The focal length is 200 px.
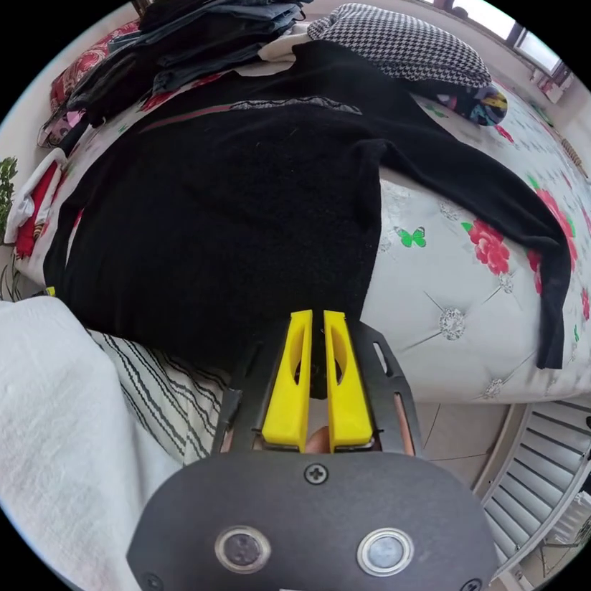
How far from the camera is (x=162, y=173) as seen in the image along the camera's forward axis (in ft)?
0.701

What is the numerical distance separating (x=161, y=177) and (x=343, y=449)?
0.329m

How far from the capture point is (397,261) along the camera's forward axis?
178 mm

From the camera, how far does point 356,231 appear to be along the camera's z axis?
0.580 ft

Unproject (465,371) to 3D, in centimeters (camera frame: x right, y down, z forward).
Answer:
(17.7, 7.4, 15.2)

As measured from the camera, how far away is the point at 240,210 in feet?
0.622

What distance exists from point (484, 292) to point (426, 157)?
0.176 meters

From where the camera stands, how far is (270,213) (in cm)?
18.6

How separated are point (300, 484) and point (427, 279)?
19.7 centimetres

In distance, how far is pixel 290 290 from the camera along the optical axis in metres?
0.173

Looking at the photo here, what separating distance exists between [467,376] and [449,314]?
2.83 inches

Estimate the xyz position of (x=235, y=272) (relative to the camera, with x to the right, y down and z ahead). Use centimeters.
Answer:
(-5.5, -2.1, 18.1)

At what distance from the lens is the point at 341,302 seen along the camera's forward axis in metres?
0.167

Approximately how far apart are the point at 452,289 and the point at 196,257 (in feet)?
0.859

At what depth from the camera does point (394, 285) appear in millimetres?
173

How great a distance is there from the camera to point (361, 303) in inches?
6.48

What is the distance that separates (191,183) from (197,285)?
126 mm

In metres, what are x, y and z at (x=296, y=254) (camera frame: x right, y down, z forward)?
(0.001, -0.036, 0.177)
